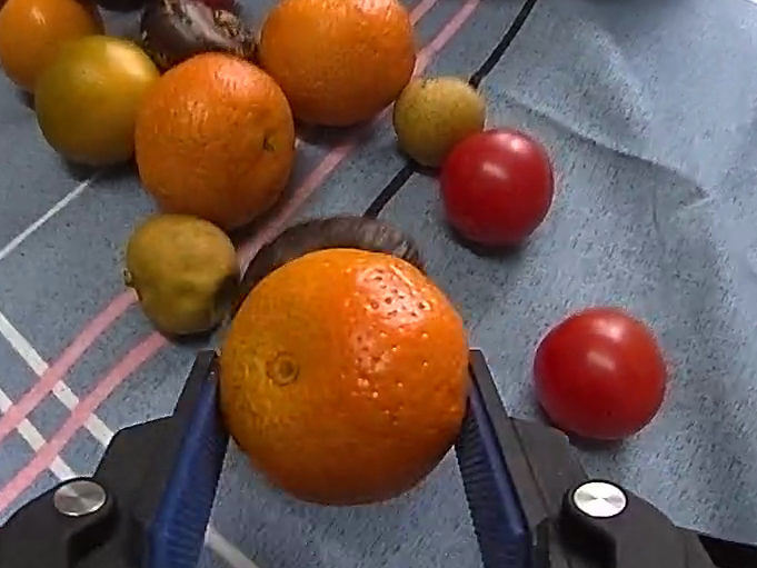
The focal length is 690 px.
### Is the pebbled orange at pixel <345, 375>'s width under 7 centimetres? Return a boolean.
True

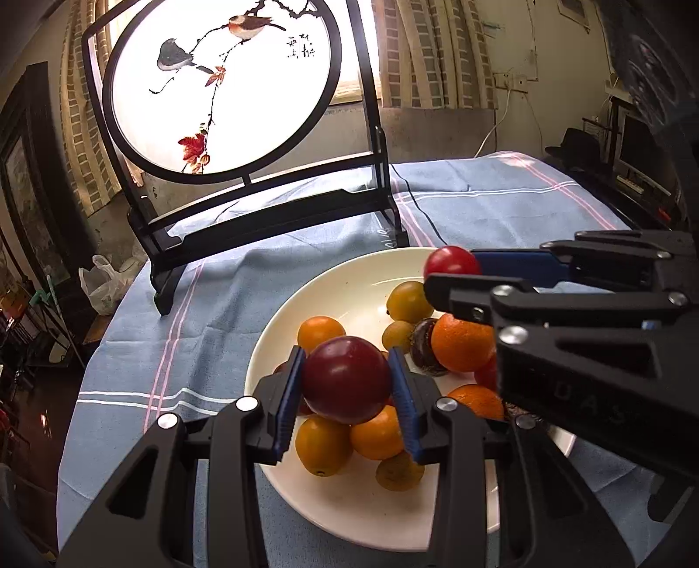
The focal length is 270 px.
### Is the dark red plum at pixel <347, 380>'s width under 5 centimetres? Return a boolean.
True

